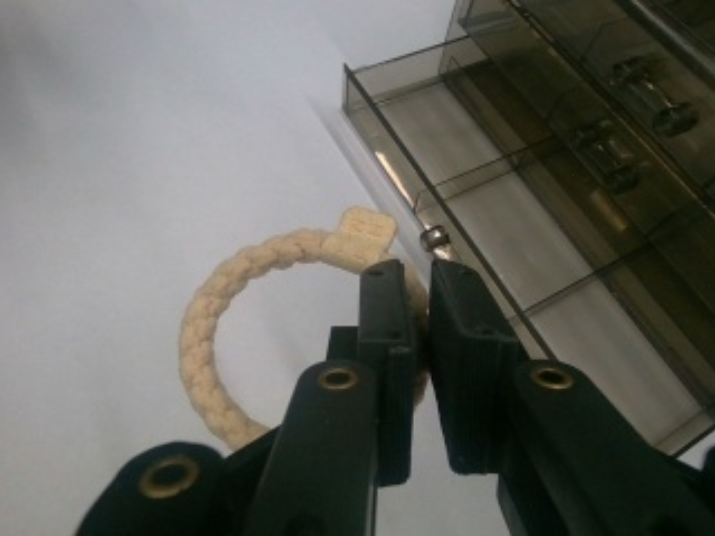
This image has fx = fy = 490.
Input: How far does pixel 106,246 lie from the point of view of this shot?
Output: Looks like 8.5 in.
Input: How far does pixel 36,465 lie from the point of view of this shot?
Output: Looks like 6.8 in.
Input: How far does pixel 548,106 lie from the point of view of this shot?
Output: Looks like 8.9 in.
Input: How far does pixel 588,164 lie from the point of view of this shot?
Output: Looks like 8.4 in.
